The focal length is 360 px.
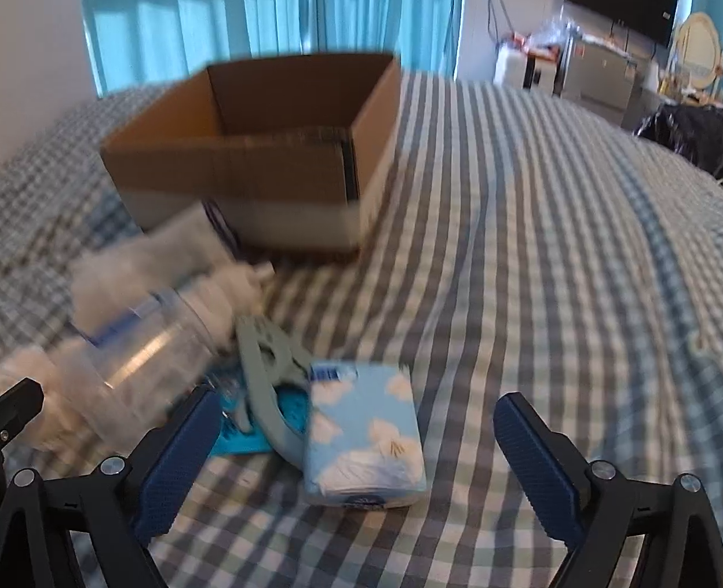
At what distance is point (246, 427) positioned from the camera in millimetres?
174

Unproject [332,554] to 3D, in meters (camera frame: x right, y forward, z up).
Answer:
(-0.012, 0.127, -0.115)

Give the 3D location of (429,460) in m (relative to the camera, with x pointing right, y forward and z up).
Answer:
(0.033, 0.157, -0.080)

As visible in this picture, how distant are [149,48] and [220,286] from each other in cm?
113.5

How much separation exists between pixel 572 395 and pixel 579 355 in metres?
0.03

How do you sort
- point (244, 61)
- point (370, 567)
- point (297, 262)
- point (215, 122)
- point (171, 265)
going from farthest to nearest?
1. point (215, 122)
2. point (244, 61)
3. point (297, 262)
4. point (171, 265)
5. point (370, 567)

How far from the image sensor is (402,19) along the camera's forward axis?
1705 mm

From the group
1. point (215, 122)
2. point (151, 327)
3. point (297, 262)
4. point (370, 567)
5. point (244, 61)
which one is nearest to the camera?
point (370, 567)

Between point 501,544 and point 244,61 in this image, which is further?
point 244,61

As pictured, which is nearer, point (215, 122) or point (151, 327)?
point (151, 327)

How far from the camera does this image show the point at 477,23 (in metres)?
1.52

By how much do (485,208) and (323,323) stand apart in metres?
0.17

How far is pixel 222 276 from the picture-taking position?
0.703 feet

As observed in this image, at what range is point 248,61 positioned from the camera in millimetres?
307

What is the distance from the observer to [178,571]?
0.370 ft

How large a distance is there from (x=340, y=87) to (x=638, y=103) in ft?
6.69

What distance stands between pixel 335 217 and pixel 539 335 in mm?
149

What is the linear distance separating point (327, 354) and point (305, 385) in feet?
0.10

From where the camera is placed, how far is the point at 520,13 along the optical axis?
138.7 cm

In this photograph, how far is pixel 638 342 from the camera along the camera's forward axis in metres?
0.18

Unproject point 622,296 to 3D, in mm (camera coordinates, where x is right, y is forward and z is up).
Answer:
(189, 209, -2)

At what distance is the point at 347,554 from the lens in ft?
0.42
